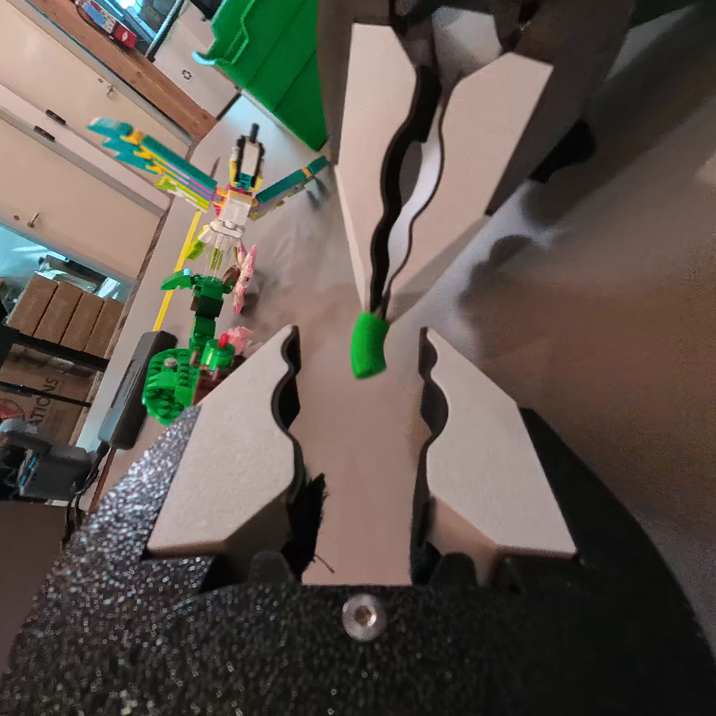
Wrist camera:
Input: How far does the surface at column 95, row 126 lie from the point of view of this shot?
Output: 23.6 centimetres
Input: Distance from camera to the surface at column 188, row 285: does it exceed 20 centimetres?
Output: Yes
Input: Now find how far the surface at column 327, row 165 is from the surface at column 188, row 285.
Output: 16.0 centimetres
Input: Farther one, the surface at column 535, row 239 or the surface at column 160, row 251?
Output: The surface at column 160, row 251
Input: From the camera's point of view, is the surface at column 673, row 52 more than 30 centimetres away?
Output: No
